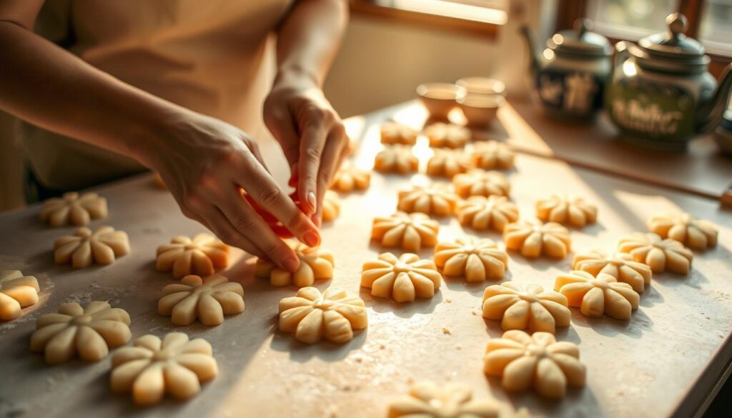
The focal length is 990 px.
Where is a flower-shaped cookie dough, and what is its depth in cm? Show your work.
Position in the image: (162, 367)
Opposite edges: (111, 376), (215, 359)
Span in pixels = sqrt((215 - 111)**2 + (376 - 359)**2) = 105 px
Real span ~ 5.8 cm
Distance from the camera = focal length * real span / span in pixels = 990 * 5.8 / 105 = 54.7 cm
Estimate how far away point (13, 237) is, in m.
0.707
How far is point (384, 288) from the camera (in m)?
0.641
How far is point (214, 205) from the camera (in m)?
0.621
